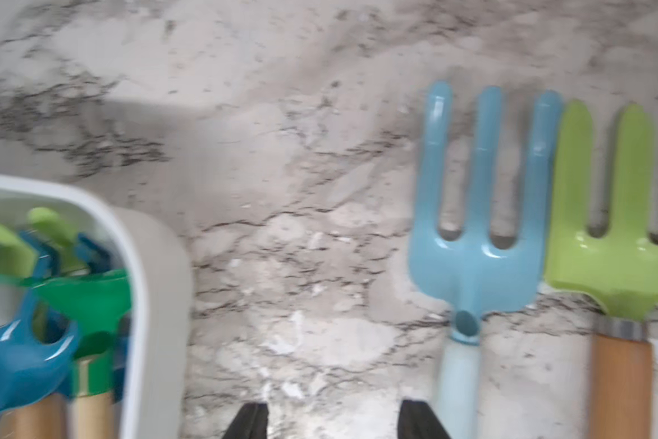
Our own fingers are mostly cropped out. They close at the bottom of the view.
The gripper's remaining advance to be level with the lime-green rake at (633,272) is 83 mm.
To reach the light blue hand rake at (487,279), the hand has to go right.
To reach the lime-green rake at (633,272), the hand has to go right.
